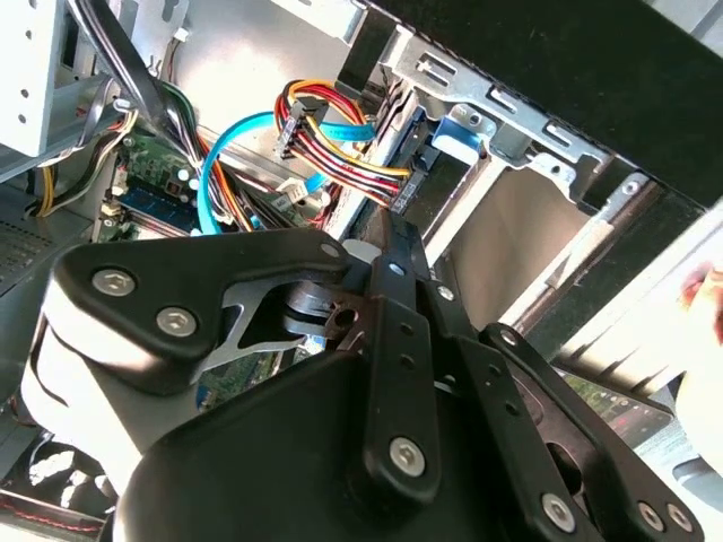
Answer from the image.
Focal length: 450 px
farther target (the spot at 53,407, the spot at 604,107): the spot at 604,107
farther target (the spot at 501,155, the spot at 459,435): the spot at 501,155
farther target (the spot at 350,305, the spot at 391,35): the spot at 391,35
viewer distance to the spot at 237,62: 297 millimetres
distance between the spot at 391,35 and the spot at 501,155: 60 millimetres
